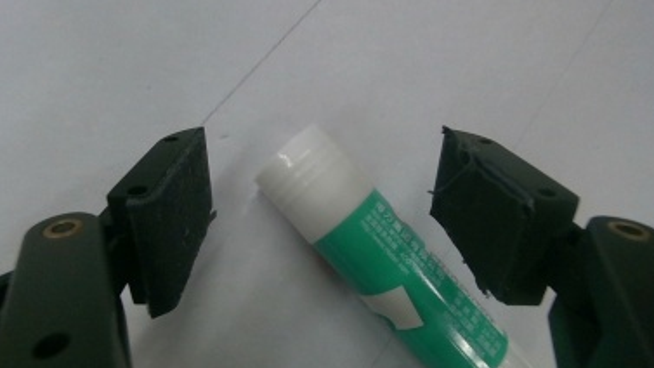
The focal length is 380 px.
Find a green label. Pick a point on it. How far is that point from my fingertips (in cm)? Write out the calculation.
Where the fingertips would meet: at (314, 174), depth ≈ 10.8 cm
Green label: at (373, 249), depth ≈ 10.2 cm
Ahead = object depth - fingertip depth = 10.2 - 10.8 = -0.6 cm
Right of the fingertips ≈ 1.6 cm
Down from the fingertips ≈ 2.0 cm
Total distance = √(ahead² + right² + down²) = √((-0.6)² + 1.6² + 2.0²) = 2.6 cm
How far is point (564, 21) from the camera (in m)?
0.158
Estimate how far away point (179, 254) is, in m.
0.087
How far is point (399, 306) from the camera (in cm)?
10.3
